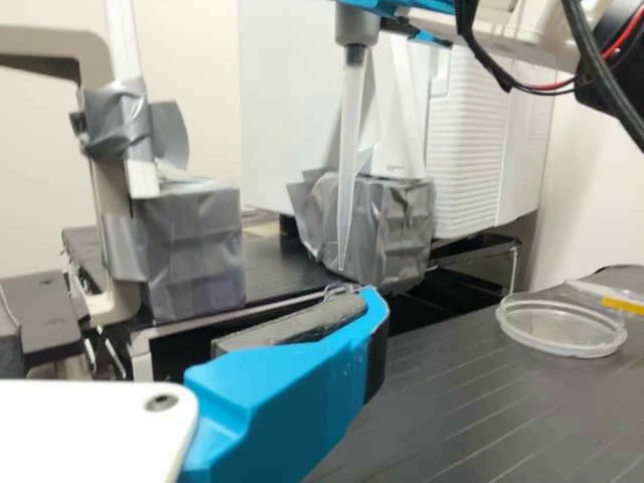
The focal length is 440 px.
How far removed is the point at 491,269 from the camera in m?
0.76

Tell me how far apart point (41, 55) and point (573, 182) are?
724 millimetres

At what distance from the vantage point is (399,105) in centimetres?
46.7

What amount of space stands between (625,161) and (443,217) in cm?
34.9

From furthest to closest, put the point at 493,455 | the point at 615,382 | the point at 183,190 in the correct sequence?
the point at 183,190, the point at 615,382, the point at 493,455

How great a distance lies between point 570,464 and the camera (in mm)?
225

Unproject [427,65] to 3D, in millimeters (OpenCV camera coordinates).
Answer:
(118, -197, 496)

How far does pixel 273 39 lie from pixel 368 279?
39.4cm

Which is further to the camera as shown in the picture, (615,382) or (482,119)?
(482,119)

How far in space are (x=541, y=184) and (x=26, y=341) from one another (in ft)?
2.43

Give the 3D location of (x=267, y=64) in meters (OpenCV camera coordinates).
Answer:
(-0.082, -0.265, 0.661)

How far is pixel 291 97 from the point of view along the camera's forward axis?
2.094ft

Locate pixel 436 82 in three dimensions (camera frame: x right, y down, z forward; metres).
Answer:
(0.128, -0.179, 0.495)

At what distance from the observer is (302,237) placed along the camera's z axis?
1.915ft

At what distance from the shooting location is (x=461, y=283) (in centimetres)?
79.5

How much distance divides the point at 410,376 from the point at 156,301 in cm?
21.6

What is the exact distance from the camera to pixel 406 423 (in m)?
0.26

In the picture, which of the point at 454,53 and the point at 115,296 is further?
the point at 454,53

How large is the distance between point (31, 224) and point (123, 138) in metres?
0.81

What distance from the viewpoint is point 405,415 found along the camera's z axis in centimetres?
26.3

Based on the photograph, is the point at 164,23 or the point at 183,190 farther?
the point at 164,23

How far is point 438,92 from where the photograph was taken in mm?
495

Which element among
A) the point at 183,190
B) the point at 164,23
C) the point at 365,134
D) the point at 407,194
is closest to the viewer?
the point at 183,190
